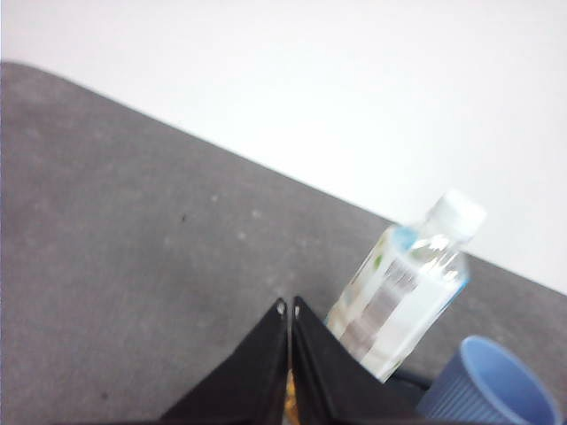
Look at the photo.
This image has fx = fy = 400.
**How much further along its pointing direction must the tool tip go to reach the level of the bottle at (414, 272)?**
Approx. 4.7in.

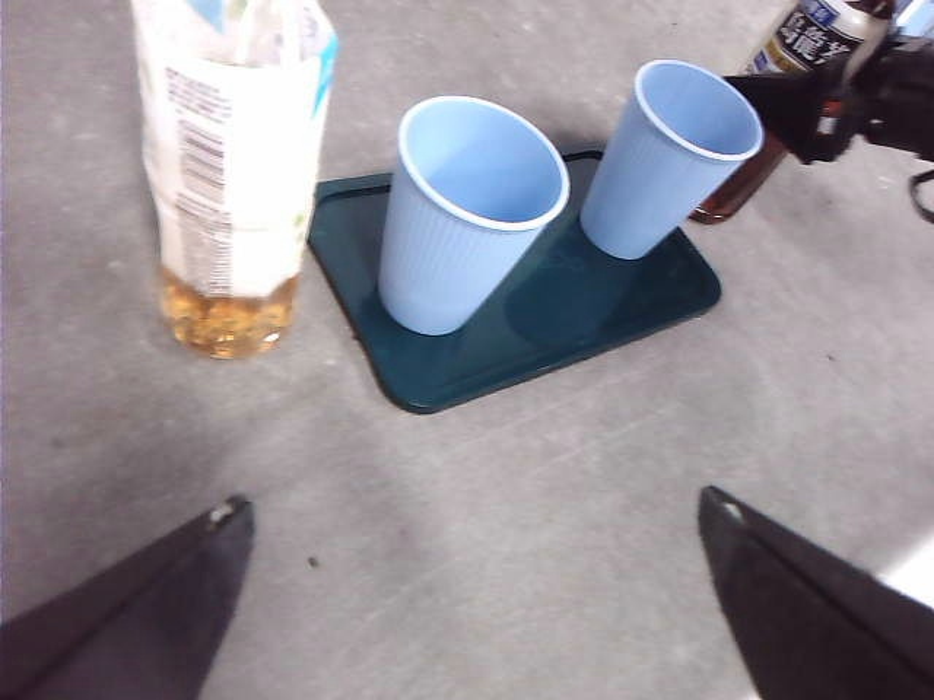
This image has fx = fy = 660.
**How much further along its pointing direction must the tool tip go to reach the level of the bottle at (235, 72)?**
Approx. 4.3in.

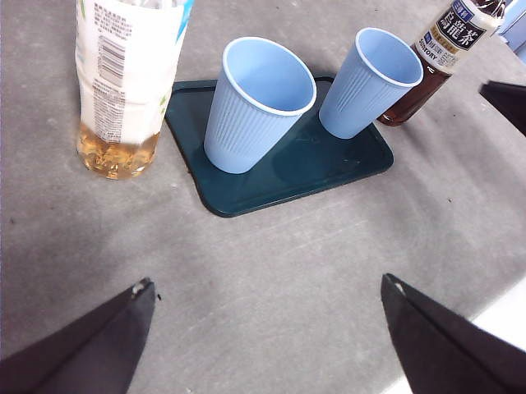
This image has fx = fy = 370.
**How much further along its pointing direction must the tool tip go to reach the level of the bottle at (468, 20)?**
Approx. 12.6in.

